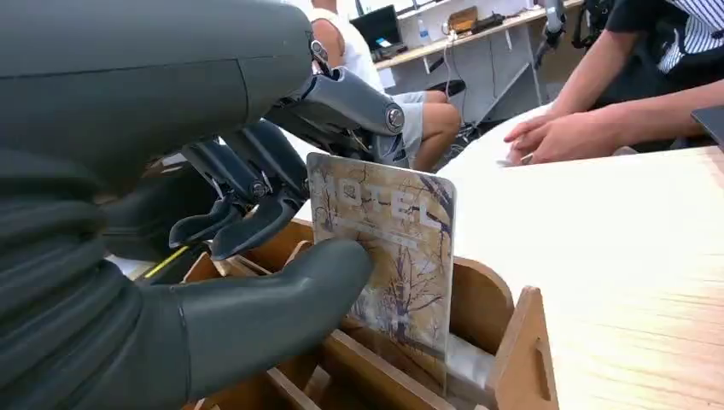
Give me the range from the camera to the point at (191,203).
The depth is 0.548 m.
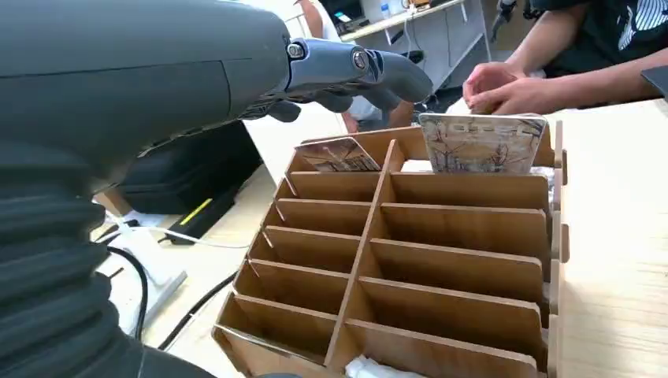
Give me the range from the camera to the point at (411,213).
The depth is 0.205 m.
